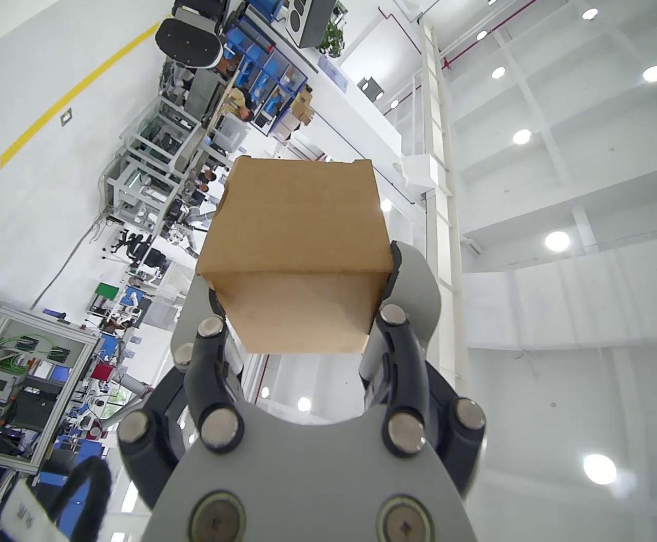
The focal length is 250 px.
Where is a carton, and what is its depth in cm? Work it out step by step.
Pixel: (291, 220)
Edge pixels: (200, 254), (392, 259)
Size in the image = √((392 − 200)² + (259 − 254)²) = 192 px
Physical size ≈ 7.9 cm
Depth = focal length × physical size / size in the image = 250 × 7.9 / 192 = 10.3 cm
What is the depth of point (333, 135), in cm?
495.5
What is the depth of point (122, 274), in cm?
609.2
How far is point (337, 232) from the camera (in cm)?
11.2
